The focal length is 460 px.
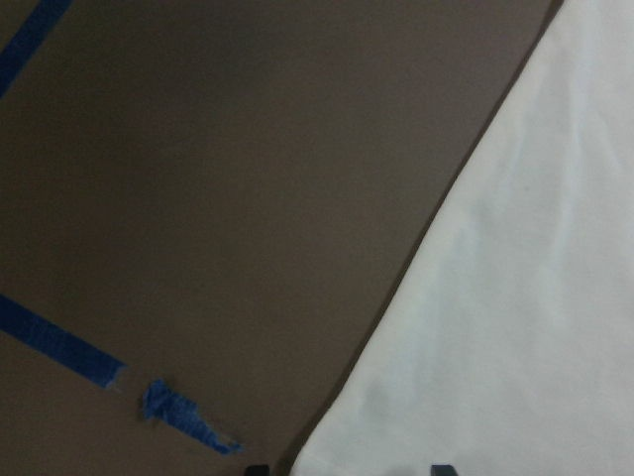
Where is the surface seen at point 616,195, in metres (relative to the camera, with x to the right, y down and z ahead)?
(0.116, -0.017, 0.178)

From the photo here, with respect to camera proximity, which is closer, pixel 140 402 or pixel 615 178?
pixel 140 402

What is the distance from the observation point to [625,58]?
18.7cm

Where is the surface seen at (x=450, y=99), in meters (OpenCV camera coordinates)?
(0.051, -0.055, 0.178)

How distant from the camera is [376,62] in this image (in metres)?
0.178

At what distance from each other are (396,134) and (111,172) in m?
0.105

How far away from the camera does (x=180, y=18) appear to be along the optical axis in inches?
6.88

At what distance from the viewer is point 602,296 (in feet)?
0.563

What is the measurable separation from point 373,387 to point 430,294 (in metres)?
0.039

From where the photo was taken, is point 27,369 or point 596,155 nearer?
point 27,369

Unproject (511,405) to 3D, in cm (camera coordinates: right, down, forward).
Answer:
(6.9, 5.8, 16.4)

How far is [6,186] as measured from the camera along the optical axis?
0.161 metres

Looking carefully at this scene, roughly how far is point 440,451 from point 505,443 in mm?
24

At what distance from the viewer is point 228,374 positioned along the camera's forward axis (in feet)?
0.519

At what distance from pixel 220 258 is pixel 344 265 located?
44 mm

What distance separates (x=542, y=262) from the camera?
0.564ft

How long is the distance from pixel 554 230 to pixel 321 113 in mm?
98

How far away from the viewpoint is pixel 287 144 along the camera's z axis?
0.561 ft

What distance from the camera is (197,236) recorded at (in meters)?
0.164

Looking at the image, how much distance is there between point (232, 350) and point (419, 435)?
7.1cm
